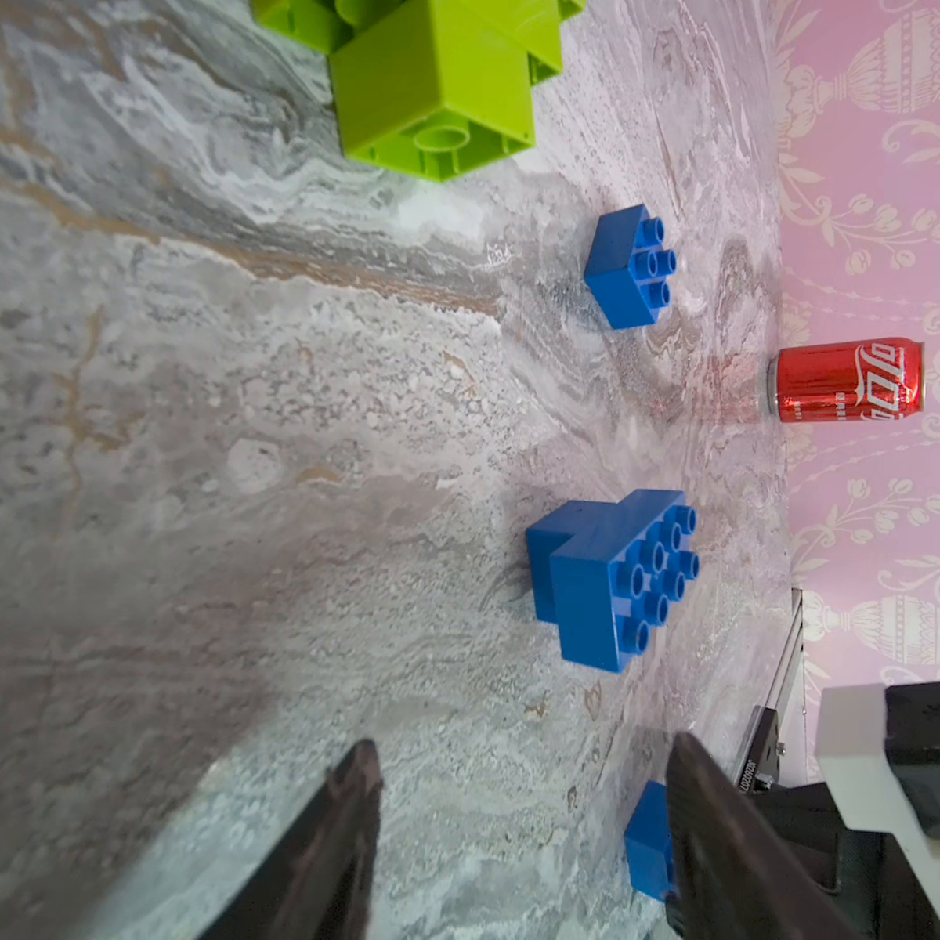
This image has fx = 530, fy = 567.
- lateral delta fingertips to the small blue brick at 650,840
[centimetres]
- right: 5.7 cm
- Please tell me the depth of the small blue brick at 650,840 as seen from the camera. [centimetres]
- 24.3 cm
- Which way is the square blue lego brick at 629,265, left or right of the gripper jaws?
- right
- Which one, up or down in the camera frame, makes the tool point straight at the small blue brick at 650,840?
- down
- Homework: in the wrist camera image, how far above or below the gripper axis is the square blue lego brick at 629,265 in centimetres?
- up: 6.0 cm
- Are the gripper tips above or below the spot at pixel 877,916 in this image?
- above
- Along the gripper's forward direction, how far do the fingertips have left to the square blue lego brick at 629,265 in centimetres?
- 14.5 cm
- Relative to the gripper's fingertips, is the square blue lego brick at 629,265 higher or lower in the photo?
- higher
